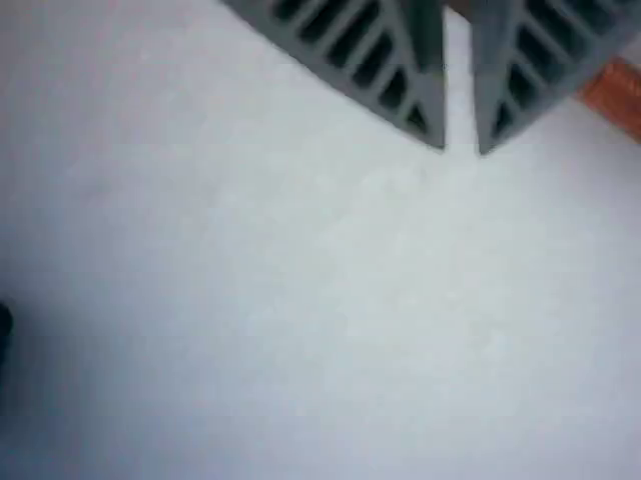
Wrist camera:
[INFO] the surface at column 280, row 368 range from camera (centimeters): 16.4
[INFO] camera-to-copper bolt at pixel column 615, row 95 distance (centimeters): 19.9
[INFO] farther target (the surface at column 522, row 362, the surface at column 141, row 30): surface at column 141, row 30
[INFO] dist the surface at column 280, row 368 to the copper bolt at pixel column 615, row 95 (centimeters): 18.4
